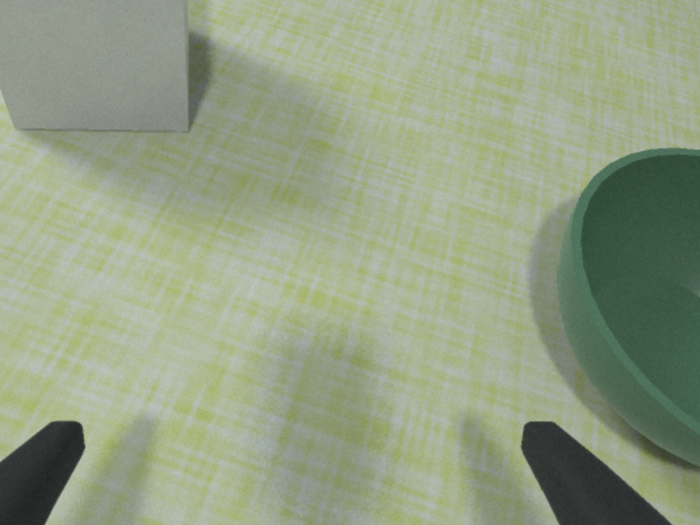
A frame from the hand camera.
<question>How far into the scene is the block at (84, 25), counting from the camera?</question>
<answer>19.1 cm</answer>
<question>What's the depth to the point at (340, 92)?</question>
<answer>26.5 cm</answer>
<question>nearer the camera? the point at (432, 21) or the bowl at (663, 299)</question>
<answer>the bowl at (663, 299)</answer>
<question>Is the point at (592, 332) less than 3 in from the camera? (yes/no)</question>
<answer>no</answer>
